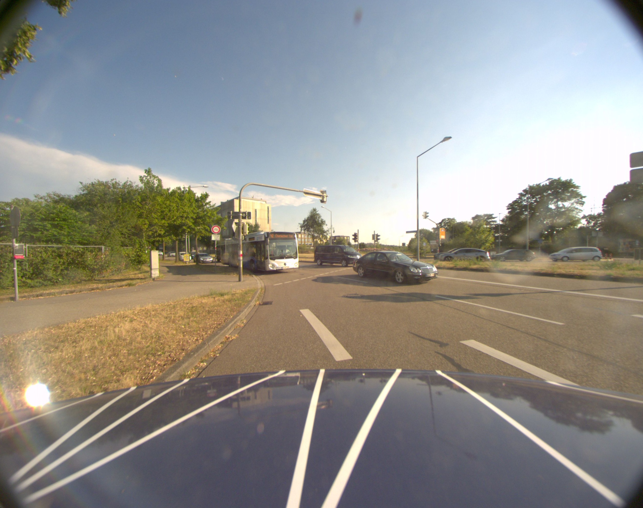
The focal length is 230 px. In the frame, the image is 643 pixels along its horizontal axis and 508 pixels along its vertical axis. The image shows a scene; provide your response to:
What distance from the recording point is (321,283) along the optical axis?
11.7m

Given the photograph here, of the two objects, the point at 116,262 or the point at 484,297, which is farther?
the point at 116,262

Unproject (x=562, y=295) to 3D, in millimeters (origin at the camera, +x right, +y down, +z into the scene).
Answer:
(8153, 1315, 7669)

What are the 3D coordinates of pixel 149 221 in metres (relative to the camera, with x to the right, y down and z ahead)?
(-14.45, -2.93, 18.87)

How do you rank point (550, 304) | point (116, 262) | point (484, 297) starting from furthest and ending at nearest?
point (116, 262) → point (484, 297) → point (550, 304)

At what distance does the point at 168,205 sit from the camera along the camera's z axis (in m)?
18.5

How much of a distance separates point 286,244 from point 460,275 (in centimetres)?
1125

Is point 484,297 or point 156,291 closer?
point 484,297

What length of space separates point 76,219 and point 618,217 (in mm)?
77132

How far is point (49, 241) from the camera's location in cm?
1158

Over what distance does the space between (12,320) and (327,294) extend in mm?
8237

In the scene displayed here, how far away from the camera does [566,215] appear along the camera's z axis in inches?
2421

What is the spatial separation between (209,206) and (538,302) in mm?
26462

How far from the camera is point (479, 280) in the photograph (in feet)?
36.6

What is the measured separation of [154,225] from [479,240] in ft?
149

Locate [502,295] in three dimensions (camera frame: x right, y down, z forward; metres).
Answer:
(6.33, 1.36, 7.94)

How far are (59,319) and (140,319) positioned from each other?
6.23ft

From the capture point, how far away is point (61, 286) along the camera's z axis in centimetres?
1053

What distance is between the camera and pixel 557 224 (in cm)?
6224

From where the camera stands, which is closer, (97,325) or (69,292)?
(97,325)

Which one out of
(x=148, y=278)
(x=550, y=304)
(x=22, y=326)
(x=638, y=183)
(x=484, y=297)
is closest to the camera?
(x=22, y=326)

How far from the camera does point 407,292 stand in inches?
349

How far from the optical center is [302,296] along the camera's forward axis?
837 cm
